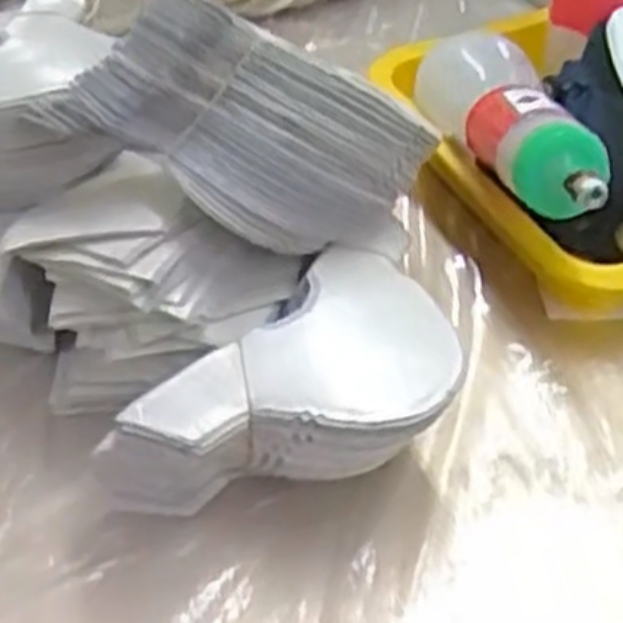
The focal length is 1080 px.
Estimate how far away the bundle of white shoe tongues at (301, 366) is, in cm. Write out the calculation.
Edges: (122, 510), (414, 280)
True size: about 16.8 cm
Size in pixels = sqrt((414 - 122)^2 + (510 - 280)^2) = 372 px
Distance = focal length * true size / size in pixels = 1080 * 16.8 / 372 = 48.8 cm
